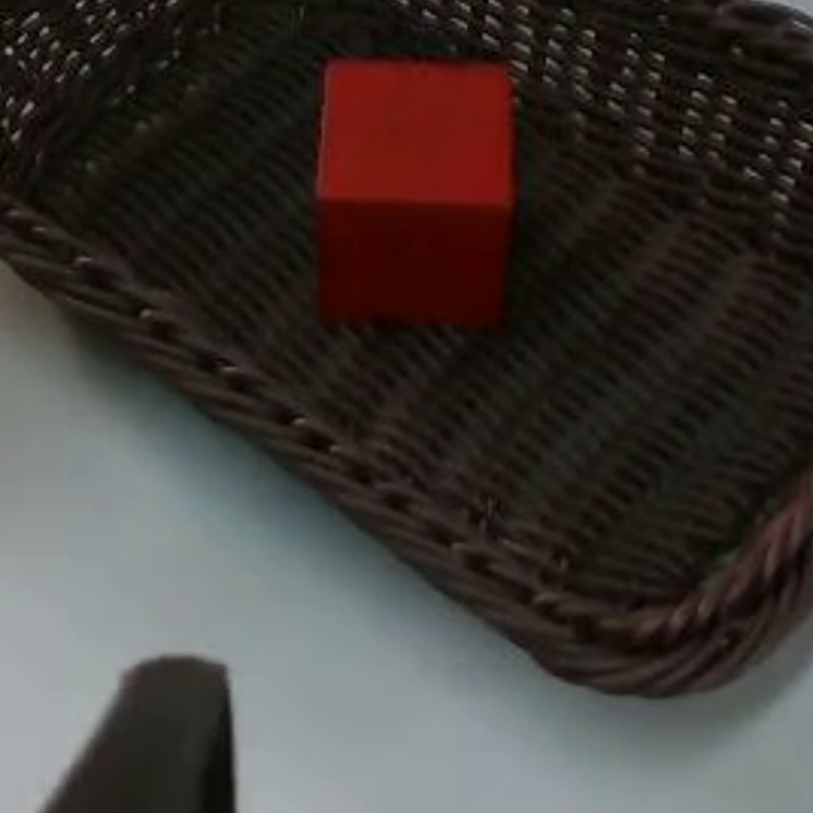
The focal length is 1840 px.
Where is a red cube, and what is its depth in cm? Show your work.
Position in the image: (414, 180)
Edges: (411, 323), (421, 66)
Apparent size = sqrt((421 - 411)**2 + (323 - 66)**2) = 257 px
Physical size ~ 6.9 cm
Distance = focal length * physical size / apparent size = 1840 * 6.9 / 257 = 49.4 cm
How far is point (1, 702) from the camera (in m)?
0.439
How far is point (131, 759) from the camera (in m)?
0.099
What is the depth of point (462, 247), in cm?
47.2
